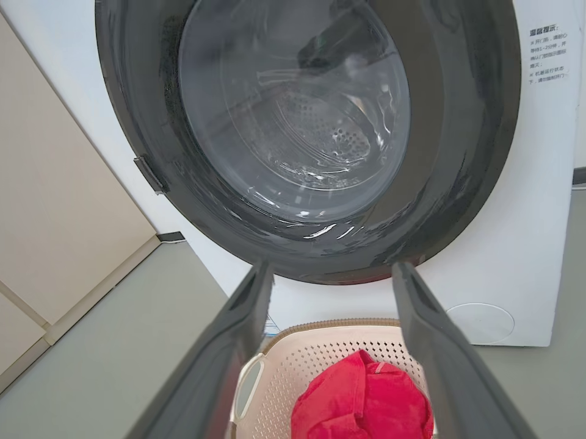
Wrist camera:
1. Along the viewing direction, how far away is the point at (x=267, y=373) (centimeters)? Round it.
52 cm.
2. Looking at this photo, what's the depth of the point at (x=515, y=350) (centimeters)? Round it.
48 cm.
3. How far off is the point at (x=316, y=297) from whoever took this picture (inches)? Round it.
22 in.
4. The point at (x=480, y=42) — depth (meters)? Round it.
0.25 m.
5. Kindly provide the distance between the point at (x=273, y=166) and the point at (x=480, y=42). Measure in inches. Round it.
12 in.
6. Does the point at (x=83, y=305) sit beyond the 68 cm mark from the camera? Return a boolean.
True
